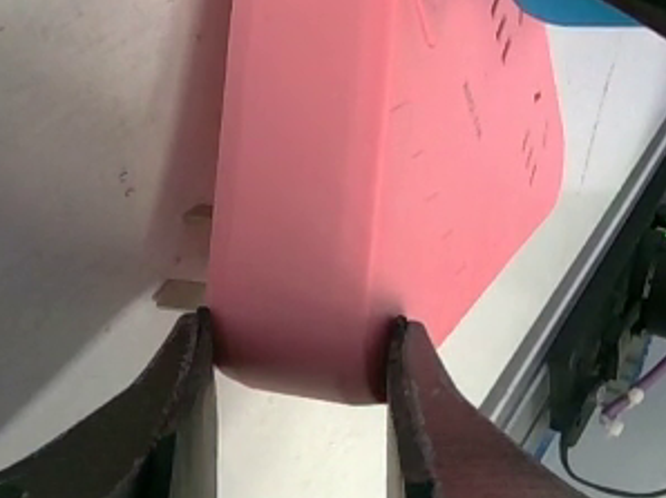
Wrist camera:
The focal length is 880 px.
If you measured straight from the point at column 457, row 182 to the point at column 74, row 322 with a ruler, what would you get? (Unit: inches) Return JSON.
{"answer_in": 3.1}
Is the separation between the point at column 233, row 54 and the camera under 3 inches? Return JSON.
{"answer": false}
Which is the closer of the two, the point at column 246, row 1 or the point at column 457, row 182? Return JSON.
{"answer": "point at column 246, row 1"}
